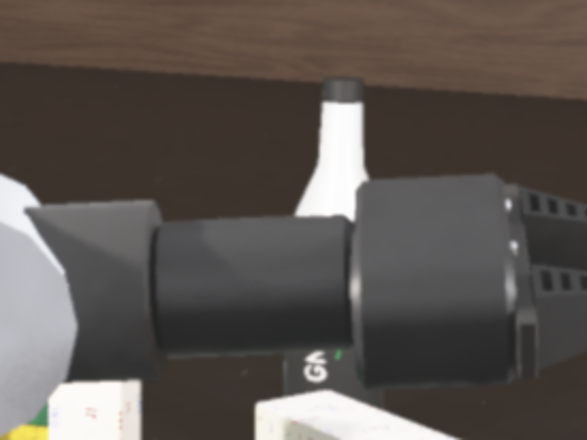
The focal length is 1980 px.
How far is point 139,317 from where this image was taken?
0.643m

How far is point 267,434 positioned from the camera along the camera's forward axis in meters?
1.342

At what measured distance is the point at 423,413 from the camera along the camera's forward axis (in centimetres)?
167.7

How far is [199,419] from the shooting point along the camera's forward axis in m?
1.641
